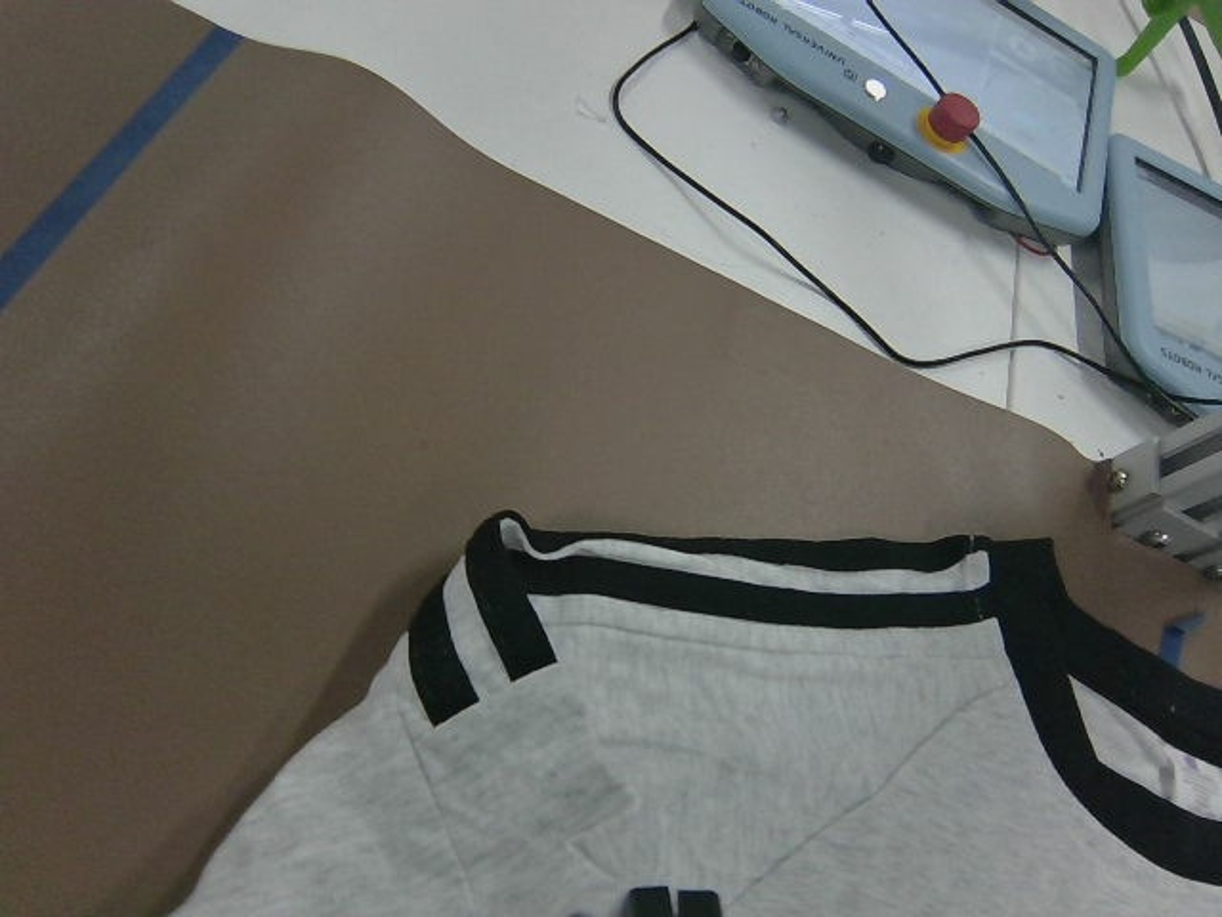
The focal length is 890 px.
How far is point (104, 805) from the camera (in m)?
0.20
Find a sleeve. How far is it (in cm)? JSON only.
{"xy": [346, 835], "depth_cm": 19.8}
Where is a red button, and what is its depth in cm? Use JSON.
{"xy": [957, 115], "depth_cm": 53.4}
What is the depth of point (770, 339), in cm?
32.9
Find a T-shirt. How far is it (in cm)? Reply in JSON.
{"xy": [783, 726], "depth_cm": 26.0}
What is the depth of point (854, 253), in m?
0.53
